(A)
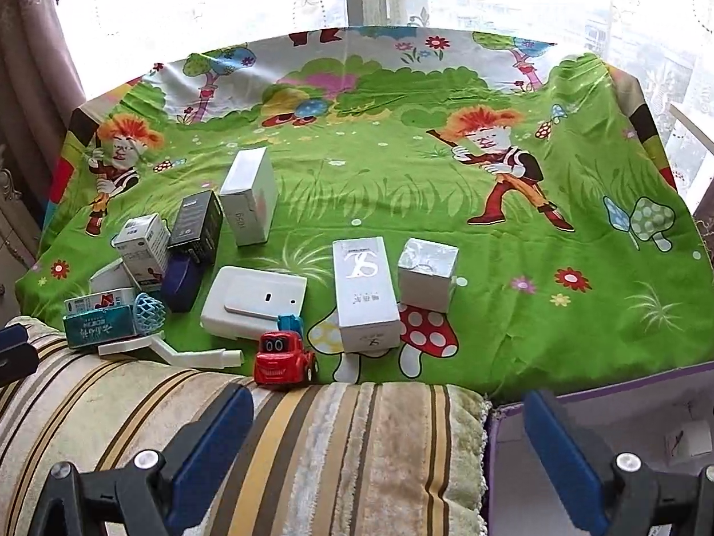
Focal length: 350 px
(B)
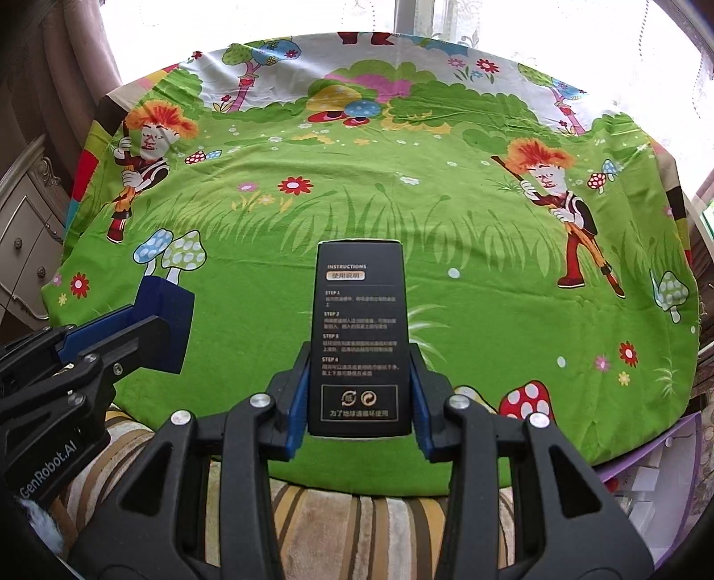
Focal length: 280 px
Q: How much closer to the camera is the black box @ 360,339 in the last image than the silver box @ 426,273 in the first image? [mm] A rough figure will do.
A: 148 mm
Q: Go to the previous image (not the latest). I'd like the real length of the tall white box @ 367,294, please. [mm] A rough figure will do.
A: 94 mm
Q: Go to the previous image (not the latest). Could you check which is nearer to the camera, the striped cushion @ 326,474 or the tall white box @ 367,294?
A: the striped cushion
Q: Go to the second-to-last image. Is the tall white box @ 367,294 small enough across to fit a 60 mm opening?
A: yep
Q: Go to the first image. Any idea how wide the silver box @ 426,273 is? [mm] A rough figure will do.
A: 40 mm
